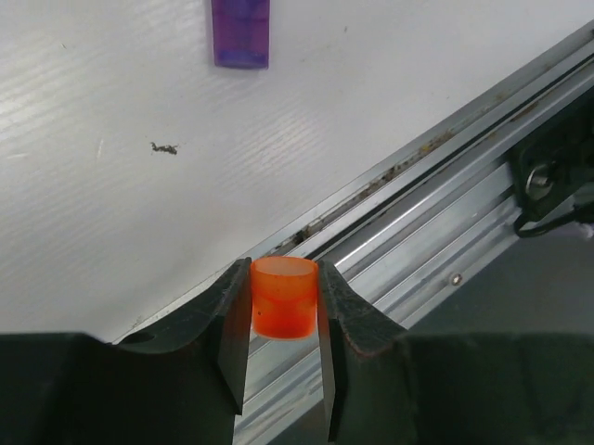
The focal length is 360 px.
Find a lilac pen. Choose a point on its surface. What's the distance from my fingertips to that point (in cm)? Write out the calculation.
Where the fingertips would meet: pixel (285, 267), depth ≈ 14.9 cm
Lilac pen: pixel (239, 20), depth ≈ 15.9 cm
Forward = object depth - fingertip depth = 15.9 - 14.9 = 1.0 cm
Right of the fingertips ≈ -2.1 cm
Down from the fingertips ≈ -10.8 cm
Straight-line distance = √(forward² + right² + down²) = √(1.0² + (-2.1)² + (-10.8)²) = 11.0 cm
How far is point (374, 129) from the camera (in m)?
0.220
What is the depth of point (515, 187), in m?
0.283
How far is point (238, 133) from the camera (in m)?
0.188
